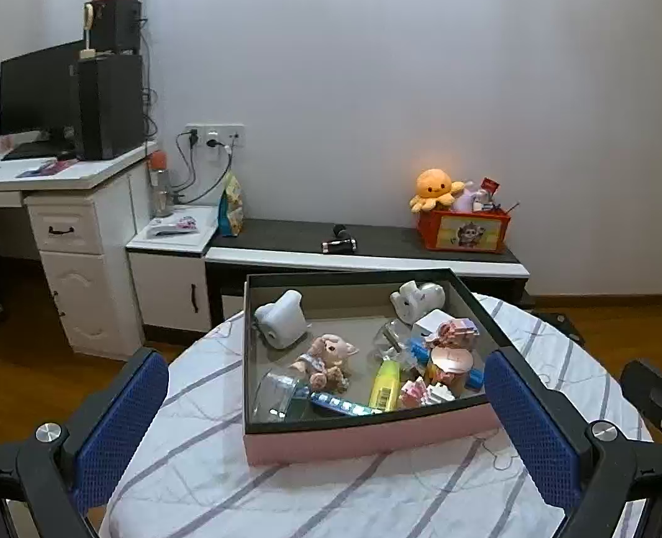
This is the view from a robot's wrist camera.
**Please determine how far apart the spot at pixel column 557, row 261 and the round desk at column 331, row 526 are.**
72.7 in.

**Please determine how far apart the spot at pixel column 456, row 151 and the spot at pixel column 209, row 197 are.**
40.7 in.

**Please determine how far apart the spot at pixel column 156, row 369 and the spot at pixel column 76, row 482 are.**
1.8 in.

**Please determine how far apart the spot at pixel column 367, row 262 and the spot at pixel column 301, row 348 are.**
34.4 in.

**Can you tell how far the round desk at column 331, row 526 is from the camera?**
10.0 in.

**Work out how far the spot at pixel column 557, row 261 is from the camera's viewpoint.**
66.5 in.

